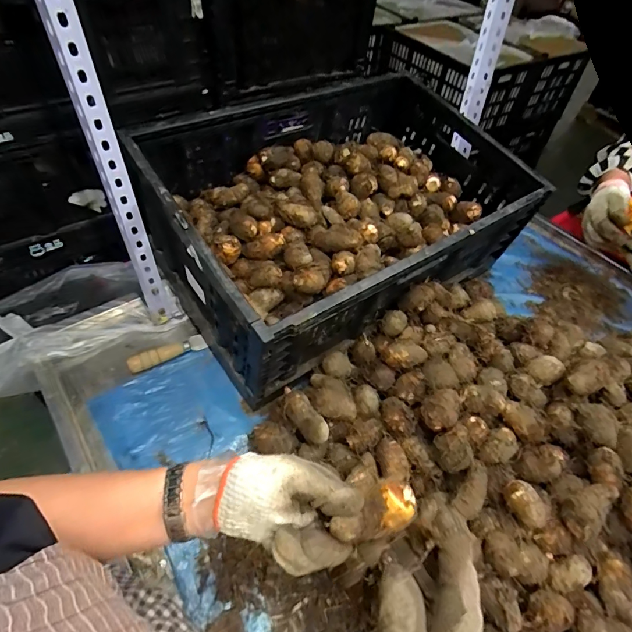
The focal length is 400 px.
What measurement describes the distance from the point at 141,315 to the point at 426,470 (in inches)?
21.54

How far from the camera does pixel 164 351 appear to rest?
0.658 m

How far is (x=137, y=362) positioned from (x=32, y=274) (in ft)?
1.407

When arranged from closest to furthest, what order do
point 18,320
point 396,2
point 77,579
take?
point 77,579, point 18,320, point 396,2

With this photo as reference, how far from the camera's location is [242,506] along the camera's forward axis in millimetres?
325

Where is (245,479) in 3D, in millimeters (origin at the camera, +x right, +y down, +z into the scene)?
(-57, 132, 326)

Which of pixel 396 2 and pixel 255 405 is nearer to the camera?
pixel 255 405

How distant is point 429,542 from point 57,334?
637 millimetres

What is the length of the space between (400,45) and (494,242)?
3.757 ft

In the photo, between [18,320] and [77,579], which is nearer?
[77,579]

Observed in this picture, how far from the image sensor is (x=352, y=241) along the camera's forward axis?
59.7 centimetres

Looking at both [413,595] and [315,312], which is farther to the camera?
[315,312]

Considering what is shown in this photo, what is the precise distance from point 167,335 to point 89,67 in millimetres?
411

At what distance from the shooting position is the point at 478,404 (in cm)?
53.8

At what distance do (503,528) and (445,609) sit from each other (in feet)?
0.830

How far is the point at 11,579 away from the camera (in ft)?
0.718

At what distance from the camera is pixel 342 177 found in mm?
727

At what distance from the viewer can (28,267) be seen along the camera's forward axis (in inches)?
33.77

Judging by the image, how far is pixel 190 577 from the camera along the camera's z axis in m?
0.476

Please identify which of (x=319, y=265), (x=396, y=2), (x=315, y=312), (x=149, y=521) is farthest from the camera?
(x=396, y=2)

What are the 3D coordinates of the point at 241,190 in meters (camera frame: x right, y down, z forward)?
(-0.132, -0.223, 0.720)

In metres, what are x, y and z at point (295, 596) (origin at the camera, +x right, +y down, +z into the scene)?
(-0.024, 0.326, 0.469)

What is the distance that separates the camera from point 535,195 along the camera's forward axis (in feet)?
2.168
